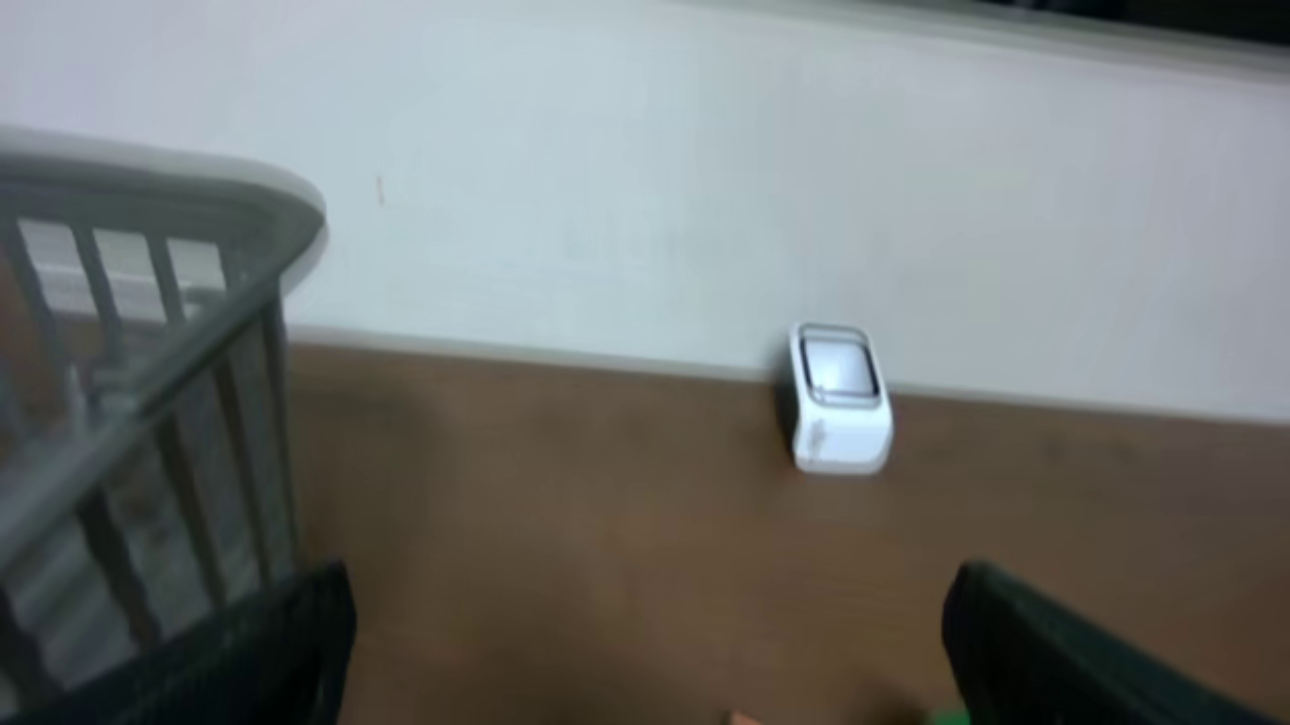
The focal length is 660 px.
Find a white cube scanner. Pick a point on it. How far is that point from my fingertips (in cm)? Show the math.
Where the fingertips would meet: pixel (643, 594), depth ~ 9.5 cm
White cube scanner: pixel (839, 405), depth ~ 57.6 cm
Ahead = object depth - fingertip depth = 57.6 - 9.5 = 48.1 cm
Right of the fingertips ~ 16.7 cm
Down from the fingertips ~ 0.4 cm
Distance = sqrt(ahead**2 + right**2 + down**2) = sqrt(48.1**2 + 16.7**2 + 0.4**2) = 50.9 cm
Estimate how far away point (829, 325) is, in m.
0.67
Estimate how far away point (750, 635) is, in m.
0.46
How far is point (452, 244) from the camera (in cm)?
61.6
